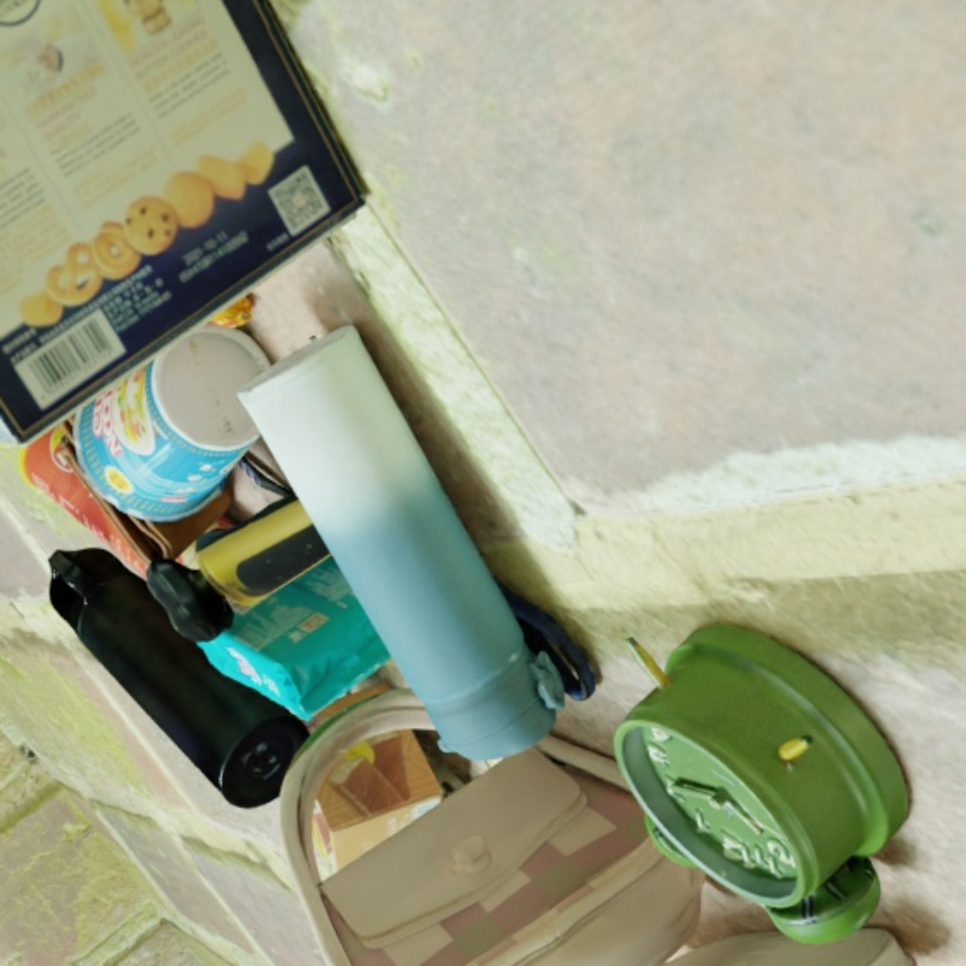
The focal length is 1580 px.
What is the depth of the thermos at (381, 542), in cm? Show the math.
Edge pixels: (293, 353), (523, 753)
Physical span parallel to the image plane ≈ 22.2 cm
Apparent span = √((523 - 293)² + (753 - 353)²) = 461 px
Depth = focal length · physical span / apparent span = 1580 · 22.2 / 461 = 76.1 cm
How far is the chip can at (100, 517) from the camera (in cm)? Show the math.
Edge pixels: (21, 449), (213, 525)
Physical span parallel to the image plane ≈ 14.4 cm
Apparent span = √((213 - 21)² + (525 - 449)²) = 206 px
Depth = focal length · physical span / apparent span = 1580 · 14.4 / 206 = 110.4 cm
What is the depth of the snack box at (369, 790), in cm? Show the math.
Edge pixels: (321, 713), (388, 838)
Physical span parallel to the image plane ≈ 9.4 cm
Apparent span = √((388 - 321)² + (838 - 713)²) = 142 px
Depth = focal length · physical span / apparent span = 1580 · 9.4 / 142 = 104.6 cm
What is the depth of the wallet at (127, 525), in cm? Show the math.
Edge pixels: (49, 460), (232, 509)
Physical span parallel to the image plane ≈ 11.7 cm
Apparent span = √((232 - 49)² + (509 - 460)²) = 189 px
Depth = focal length · physical span / apparent span = 1580 · 11.7 / 189 = 97.8 cm
